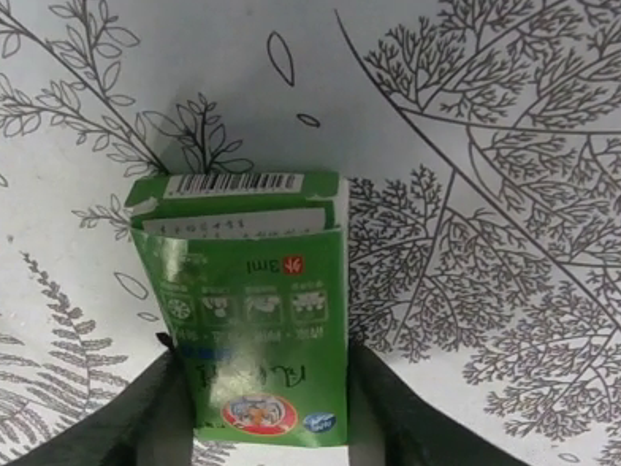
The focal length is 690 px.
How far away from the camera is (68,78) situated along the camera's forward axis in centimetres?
11.1

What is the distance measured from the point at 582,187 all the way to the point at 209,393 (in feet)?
0.26

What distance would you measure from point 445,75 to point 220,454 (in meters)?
0.12

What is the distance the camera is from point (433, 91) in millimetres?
109

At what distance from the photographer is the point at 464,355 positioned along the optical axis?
0.15 metres

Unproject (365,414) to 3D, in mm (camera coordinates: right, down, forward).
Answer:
(9, 30, 114)

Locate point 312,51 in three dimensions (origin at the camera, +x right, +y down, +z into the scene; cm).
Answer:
(0.0, -2.7, 10.6)

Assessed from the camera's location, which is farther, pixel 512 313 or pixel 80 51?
pixel 512 313

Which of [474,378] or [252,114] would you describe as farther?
[474,378]

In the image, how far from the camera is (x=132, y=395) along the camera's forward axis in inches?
4.34

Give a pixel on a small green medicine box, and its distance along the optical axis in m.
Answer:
(254, 317), 0.120 m

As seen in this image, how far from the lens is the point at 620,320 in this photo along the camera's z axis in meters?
0.14

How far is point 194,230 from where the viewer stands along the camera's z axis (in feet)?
0.36

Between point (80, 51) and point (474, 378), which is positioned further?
point (474, 378)

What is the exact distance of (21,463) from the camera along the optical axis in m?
0.08

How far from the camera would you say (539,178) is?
0.388ft

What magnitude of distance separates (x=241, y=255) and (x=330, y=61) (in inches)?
1.32

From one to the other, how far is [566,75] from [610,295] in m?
0.05
